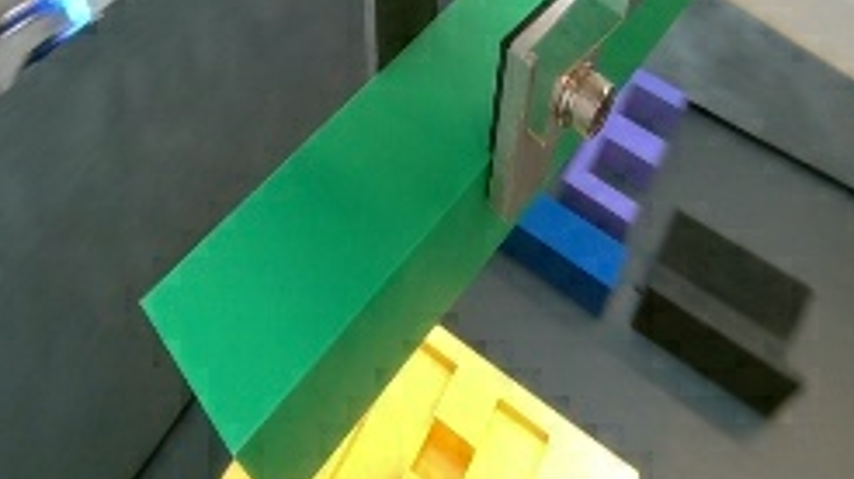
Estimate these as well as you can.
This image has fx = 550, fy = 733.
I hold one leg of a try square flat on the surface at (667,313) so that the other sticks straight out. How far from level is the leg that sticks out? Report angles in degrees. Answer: 1 degree
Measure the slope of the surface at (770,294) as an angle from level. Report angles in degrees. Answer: 51 degrees
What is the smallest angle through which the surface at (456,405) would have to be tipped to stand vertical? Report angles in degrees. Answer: 89 degrees
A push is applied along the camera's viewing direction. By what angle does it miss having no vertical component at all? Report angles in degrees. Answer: 53 degrees
